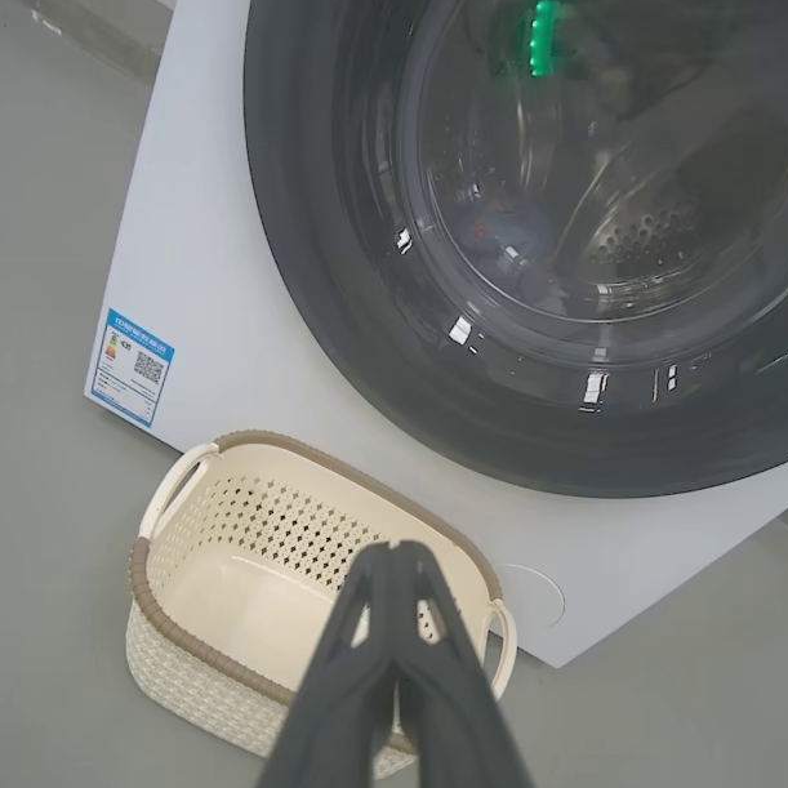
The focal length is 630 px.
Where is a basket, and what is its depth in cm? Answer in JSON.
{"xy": [266, 513], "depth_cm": 55.8}
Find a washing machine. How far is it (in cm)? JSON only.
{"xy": [575, 249], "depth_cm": 45.1}
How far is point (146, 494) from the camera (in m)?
0.575
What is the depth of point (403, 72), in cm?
38.4
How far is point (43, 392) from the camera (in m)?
0.590
